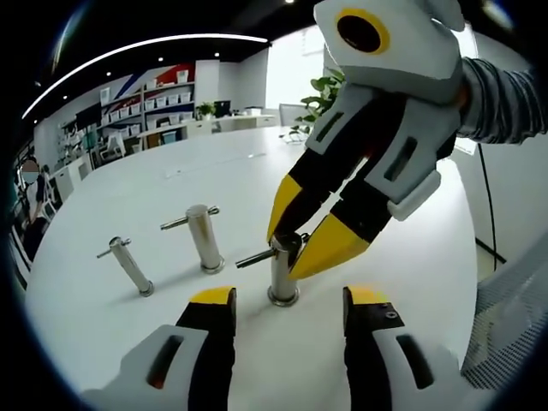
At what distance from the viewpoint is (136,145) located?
322.2 centimetres

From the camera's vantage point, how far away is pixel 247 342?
0.339 feet

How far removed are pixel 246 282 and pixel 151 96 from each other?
545.0cm

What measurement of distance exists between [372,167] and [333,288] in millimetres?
114

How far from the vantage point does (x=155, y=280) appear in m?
0.137

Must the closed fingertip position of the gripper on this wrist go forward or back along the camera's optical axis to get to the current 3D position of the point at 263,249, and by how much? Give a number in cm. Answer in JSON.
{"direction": "forward", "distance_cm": 7.4}

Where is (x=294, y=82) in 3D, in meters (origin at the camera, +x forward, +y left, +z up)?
(3.013, -0.191, 2.578)

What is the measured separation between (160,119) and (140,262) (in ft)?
16.784

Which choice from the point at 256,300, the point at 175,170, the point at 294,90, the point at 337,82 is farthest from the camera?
the point at 294,90

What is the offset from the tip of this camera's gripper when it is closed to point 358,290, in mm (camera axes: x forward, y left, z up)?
(-22, -39, 11)

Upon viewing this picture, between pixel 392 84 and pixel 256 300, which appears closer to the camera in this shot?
pixel 392 84

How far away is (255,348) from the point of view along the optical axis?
0.330ft

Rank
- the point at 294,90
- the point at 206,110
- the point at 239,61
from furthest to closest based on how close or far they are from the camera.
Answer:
the point at 239,61
the point at 294,90
the point at 206,110

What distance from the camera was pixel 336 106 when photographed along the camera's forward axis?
0.104 metres

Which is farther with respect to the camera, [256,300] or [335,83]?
[335,83]

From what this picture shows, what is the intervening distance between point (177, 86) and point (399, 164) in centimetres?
551.0

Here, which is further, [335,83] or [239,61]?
[239,61]

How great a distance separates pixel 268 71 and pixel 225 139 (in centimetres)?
404.4

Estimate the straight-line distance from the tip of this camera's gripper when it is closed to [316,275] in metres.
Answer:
0.054

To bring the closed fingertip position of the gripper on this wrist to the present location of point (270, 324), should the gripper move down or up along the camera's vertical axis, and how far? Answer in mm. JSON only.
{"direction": "down", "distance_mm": 29}

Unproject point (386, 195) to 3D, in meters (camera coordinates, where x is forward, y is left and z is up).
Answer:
(0.074, -0.046, 0.007)

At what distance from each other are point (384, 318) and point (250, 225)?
0.605 feet

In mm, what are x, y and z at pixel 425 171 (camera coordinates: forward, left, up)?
(62, -62, 17)

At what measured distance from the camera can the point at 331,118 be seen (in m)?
0.105

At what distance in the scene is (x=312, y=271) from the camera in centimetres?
9.4

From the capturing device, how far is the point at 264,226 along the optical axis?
0.223 metres

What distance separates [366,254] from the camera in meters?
0.185
